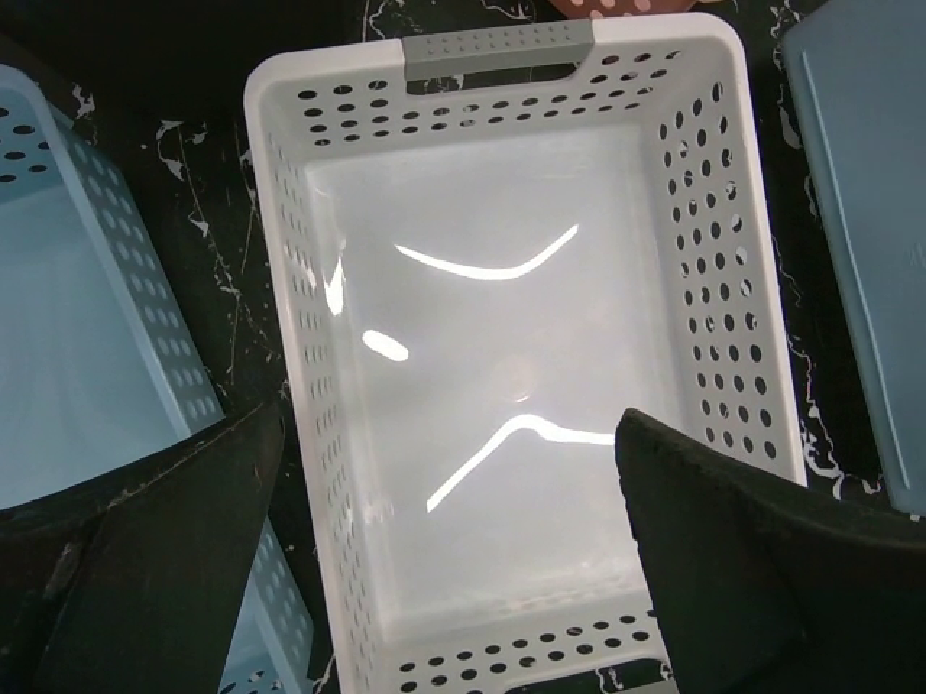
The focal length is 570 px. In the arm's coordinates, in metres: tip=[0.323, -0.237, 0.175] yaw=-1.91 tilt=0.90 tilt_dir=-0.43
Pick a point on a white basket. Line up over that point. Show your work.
White basket: pixel (499, 281)
Going straight down, the gripper lands at: (415, 392)
Error right in the picture ≈ 0.045 m
Error up in the picture ≈ 0.061 m
Picture right, in the arm's axes = (cos(yaw), sin(yaw)) = (cos(-1.91), sin(-1.91)) = (-0.333, -0.943)
Picture up, in the arm's axes = (-sin(yaw), cos(yaw)) = (0.943, -0.333)
Move = error right × picture right + error up × picture up = 0.045 × (-0.333, -0.943) + 0.061 × (0.943, -0.333) = (0.043, -0.063) m
New position = tip + move = (0.323, -0.237) + (0.043, -0.063) = (0.366, -0.300) m
Length of the move = √(0.043² + (-0.063)²) = 0.076 m
Lined up before moving (within 0.02 m)? 0.076 ≥ 0.02, so no
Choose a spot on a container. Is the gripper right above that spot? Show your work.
Container: pixel (860, 93)
Going straight down, the gripper lands at: (415, 392)
Error right in the picture ≈ 0.212 m
Error up in the picture ≈ 0.149 m
Picture right, in the arm's axes = (cos(yaw), sin(yaw)) = (cos(-1.91), sin(-1.91)) = (-0.333, -0.943)
Picture up, in the arm's axes = (-sin(yaw), cos(yaw)) = (0.943, -0.333)
Move = error right × picture right + error up × picture up = 0.212 × (-0.333, -0.943) + 0.149 × (0.943, -0.333) = (0.070, -0.250) m
New position = tip + move = (0.323, -0.237) + (0.070, -0.250) = (0.393, -0.487) m
Length of the move = √(0.070² + (-0.250)²) = 0.260 m
Lined up (within 0.02 m)? 0.260 ≥ 0.02, so no
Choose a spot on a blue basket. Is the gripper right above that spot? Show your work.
Blue basket: pixel (104, 379)
Going straight down, the gripper lands at: (415, 392)
Error right in the picture ≈ -0.160 m
Error up in the picture ≈ 0.005 m
Picture right, in the arm's axes = (cos(yaw), sin(yaw)) = (cos(-1.91), sin(-1.91)) = (-0.333, -0.943)
Picture up, in the arm's axes = (-sin(yaw), cos(yaw)) = (0.943, -0.333)
Move = error right × picture right + error up × picture up = -0.160 × (-0.333, -0.943) + 0.005 × (0.943, -0.333) = (0.058, 0.149) m
New position = tip + move = (0.323, -0.237) + (0.058, 0.149) = (0.381, -0.088) m
Length of the move = √(0.058² + 0.149²) = 0.160 m
Lined up (within 0.02 m)? 0.160 ≥ 0.02, so no
